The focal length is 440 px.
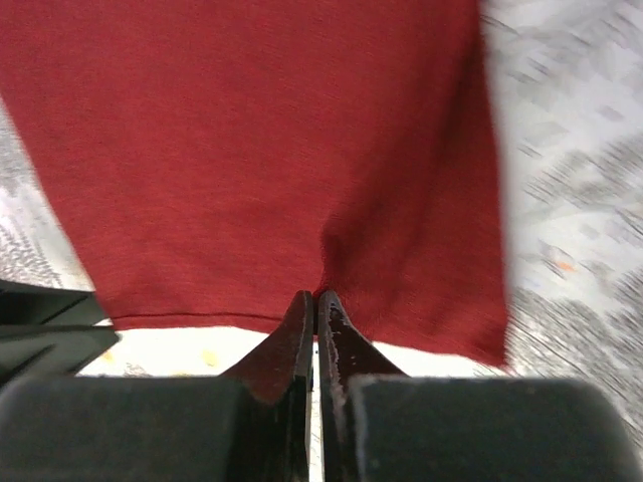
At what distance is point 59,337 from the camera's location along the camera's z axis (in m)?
0.251

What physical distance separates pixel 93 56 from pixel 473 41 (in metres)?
0.171

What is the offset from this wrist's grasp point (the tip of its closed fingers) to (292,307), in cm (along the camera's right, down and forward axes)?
(-0.7, -0.1, -2.5)

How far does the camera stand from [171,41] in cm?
17.9

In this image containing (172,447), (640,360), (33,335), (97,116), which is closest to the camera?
(172,447)

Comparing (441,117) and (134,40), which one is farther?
(134,40)

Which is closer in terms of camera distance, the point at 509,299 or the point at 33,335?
the point at 509,299

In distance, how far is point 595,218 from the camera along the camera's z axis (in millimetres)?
128

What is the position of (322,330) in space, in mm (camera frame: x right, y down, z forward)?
(0, 22, 105)

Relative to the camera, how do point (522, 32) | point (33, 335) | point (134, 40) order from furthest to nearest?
point (33, 335), point (134, 40), point (522, 32)

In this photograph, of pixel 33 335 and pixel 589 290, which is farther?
pixel 33 335

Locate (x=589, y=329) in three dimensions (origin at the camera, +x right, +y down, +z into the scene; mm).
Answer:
(89, 30, 143)

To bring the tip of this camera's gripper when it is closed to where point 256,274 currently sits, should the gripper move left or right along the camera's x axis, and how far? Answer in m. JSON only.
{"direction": "left", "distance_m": 0.030}

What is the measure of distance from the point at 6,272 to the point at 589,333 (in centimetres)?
46.2

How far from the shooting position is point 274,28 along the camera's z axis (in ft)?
0.500

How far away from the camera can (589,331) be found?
14.3 centimetres

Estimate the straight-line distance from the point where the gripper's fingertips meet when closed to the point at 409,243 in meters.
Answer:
0.041

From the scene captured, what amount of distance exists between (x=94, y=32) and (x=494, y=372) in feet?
0.737

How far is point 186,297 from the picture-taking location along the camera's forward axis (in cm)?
24.6

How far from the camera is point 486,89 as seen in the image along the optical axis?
0.128 m

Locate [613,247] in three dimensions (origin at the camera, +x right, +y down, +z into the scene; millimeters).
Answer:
(87, 2, 129)

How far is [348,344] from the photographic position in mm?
94

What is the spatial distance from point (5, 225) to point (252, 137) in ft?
0.958

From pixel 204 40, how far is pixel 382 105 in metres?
0.078

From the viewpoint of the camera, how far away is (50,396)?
3.3 cm

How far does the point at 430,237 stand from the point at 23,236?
1.099 feet

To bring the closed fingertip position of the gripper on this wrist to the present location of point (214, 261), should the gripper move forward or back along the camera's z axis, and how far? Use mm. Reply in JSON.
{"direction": "forward", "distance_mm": 73}
